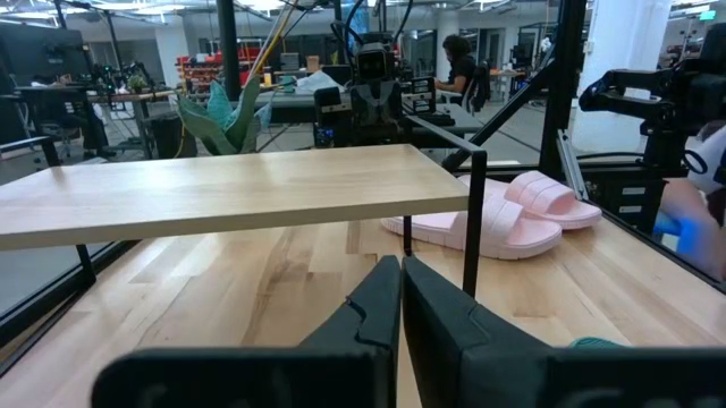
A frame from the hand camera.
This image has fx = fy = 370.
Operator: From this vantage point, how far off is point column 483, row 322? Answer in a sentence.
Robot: Measured from the camera, point column 483, row 322 is 6.6 cm away.
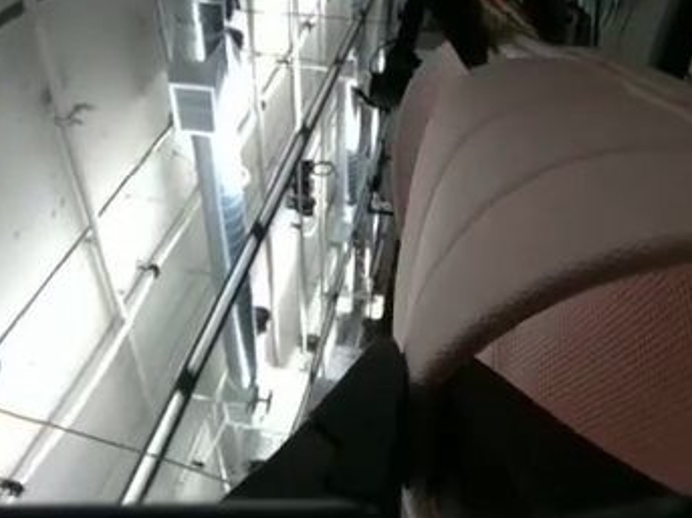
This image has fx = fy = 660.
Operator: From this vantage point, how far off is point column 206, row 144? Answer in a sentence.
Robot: Measured from the camera, point column 206, row 144 is 330.1 cm away.
